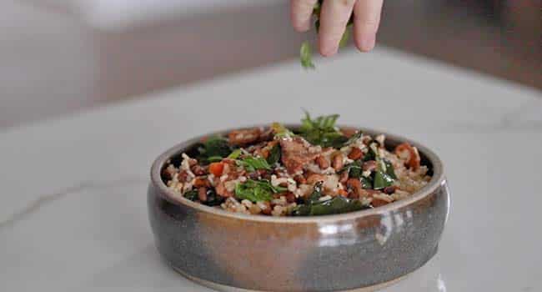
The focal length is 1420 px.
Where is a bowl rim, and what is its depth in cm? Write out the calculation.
Position in the image: (323, 219)
Edge pixels: (153, 183), (445, 181)
Size in the image = √((445 - 153)² + (183 - 181)²) = 292 px
Actual size ≈ 17.6 cm
Distance = focal length × actual size / size in the image = 1420 × 17.6 / 292 = 85.6 cm
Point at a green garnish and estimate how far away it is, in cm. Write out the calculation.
Position in the image: (257, 190)
Edge pixels: (235, 191), (286, 189)
Size in the image = √((286 - 235)² + (191 - 189)²) = 51 px
Actual size ≈ 3.0 cm
Distance = focal length × actual size / size in the image = 1420 × 3.0 / 51 = 83.5 cm
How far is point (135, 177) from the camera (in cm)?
105.4
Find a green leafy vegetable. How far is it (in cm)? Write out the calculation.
Position in the image: (328, 207)
Edge pixels: (292, 211), (365, 206)
Size in the image = √((365 - 292)² + (211 - 206)²) = 73 px
Actual size ≈ 4.3 cm
Distance = focal length × actual size / size in the image = 1420 × 4.3 / 73 = 83.6 cm
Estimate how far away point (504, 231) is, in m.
0.936
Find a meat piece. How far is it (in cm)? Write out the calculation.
Position in the image: (298, 153)
Edge pixels: (282, 156), (321, 149)
Size in the image = √((321 - 282)² + (156 - 149)²) = 40 px
Actual size ≈ 2.4 cm
Distance = focal length × actual size / size in the image = 1420 × 2.4 / 40 = 85.2 cm
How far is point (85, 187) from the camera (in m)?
1.037
